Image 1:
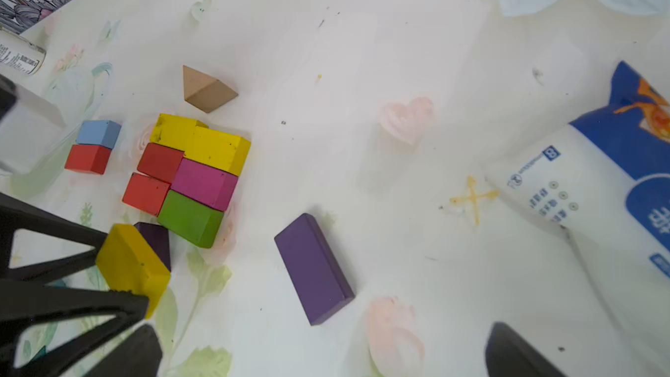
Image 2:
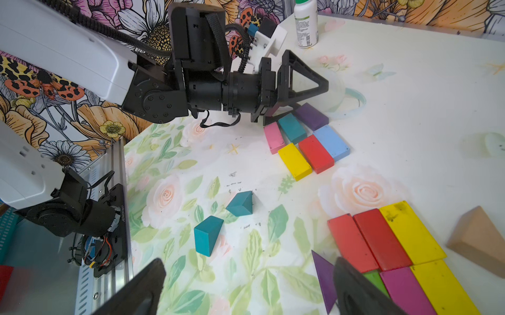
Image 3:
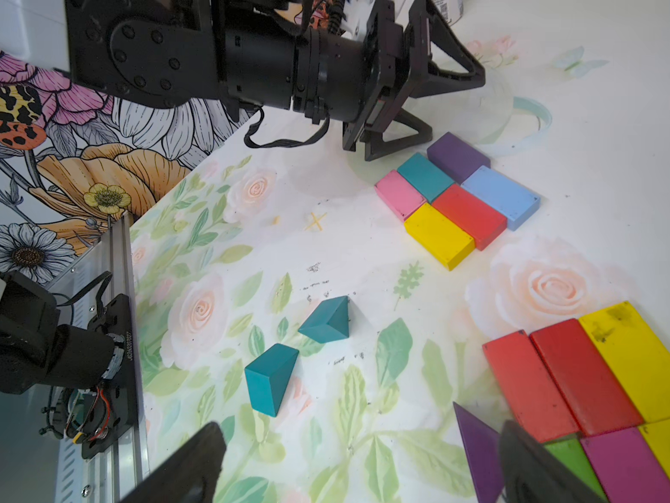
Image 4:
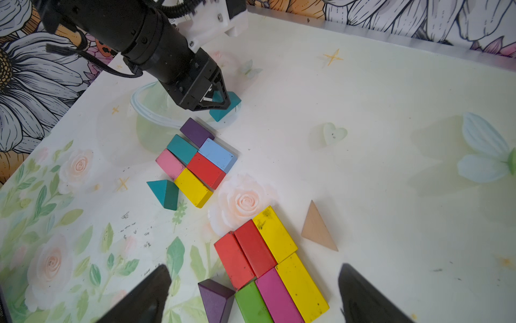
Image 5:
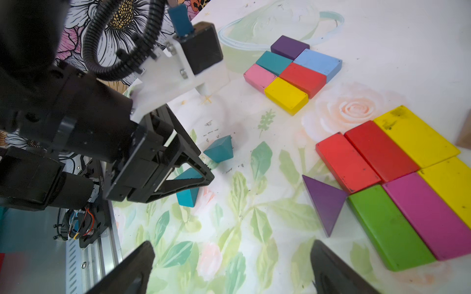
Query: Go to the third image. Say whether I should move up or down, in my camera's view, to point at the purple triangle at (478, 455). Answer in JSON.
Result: {"answer": "down"}
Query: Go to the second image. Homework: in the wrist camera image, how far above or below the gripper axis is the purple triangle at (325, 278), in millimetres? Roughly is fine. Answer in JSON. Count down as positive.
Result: {"down_mm": 99}
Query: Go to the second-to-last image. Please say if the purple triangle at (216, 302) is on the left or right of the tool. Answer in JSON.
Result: {"answer": "left"}
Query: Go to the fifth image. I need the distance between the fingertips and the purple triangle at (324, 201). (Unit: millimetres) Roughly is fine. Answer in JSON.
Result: {"answer_mm": 105}
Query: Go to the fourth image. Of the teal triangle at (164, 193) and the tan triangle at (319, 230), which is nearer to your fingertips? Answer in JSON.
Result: {"answer": "tan triangle"}
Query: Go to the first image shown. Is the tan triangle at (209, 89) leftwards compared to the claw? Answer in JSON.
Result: {"answer": true}
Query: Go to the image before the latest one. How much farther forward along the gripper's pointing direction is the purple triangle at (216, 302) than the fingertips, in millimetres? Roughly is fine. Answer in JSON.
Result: {"answer_mm": 57}
